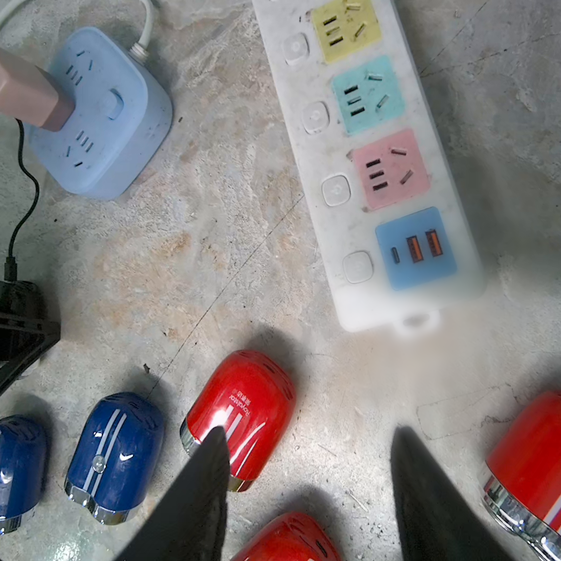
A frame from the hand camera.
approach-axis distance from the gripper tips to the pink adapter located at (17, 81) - 17.1 centimeters
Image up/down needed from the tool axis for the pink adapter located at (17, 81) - Up
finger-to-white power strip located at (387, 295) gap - 10.5 centimeters
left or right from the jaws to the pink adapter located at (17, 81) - Left
